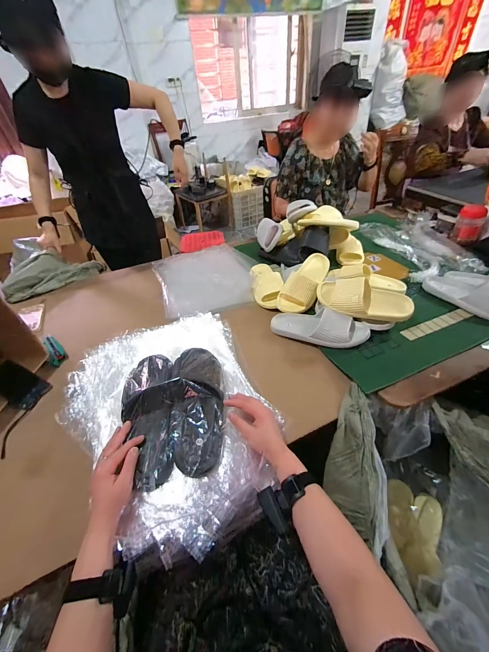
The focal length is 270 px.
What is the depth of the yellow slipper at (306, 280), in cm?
88.4
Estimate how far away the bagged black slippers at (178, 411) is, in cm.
55.3
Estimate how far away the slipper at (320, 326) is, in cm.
75.5
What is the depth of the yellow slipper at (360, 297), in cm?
76.6
